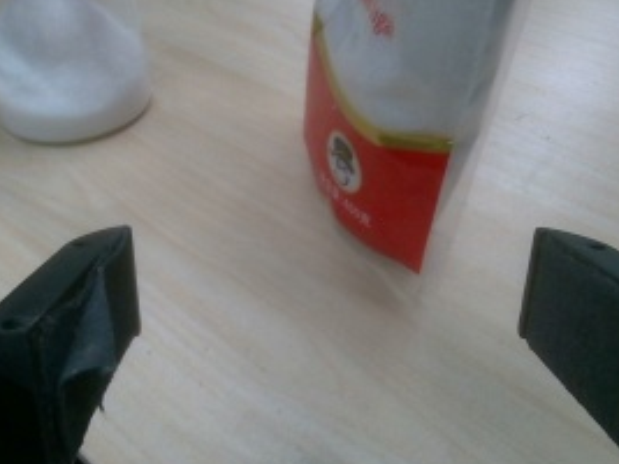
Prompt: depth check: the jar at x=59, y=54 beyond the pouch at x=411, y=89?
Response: yes

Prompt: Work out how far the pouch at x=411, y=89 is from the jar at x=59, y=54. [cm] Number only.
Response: 15.6

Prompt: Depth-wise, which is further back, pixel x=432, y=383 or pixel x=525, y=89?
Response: pixel x=525, y=89

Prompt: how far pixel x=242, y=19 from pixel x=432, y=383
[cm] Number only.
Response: 28.0

